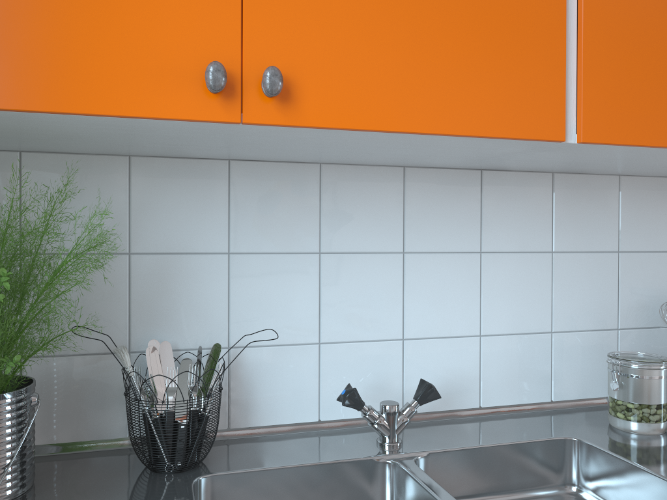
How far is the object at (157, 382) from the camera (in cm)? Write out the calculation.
Endpoints: (150, 340), (162, 410)
Actual size ≈ 13.0 cm
Size in the image = √((162 - 150)² + (410 - 340)²) = 71 px
Focal length ≈ 580 px
Distance from the camera = focal length × actual size / size in the image = 580 × 13.0 / 71 = 106.2 cm
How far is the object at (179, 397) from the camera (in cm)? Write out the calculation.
Endpoints: (168, 342), (179, 470)
Actual size ≈ 23.1 cm
Size in the image = √((179 - 168)² + (470 - 342)²) = 128 px
Distance from the camera = focal length × actual size / size in the image = 580 × 23.1 / 128 = 104.7 cm
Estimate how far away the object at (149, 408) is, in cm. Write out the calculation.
Endpoints: (147, 348), (169, 470)
Actual size ≈ 20.5 cm
Size in the image = √((169 - 147)² + (470 - 348)²) = 124 px
Distance from the camera = focal length × actual size / size in the image = 580 × 20.5 / 124 = 95.9 cm
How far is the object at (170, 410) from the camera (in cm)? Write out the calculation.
Endpoints: (171, 369), (170, 464)
Actual size ≈ 16.9 cm
Size in the image = √((171 - 170)² + (464 - 369)²) = 95 px
Distance from the camera = focal length × actual size / size in the image = 580 × 16.9 / 95 = 103.2 cm
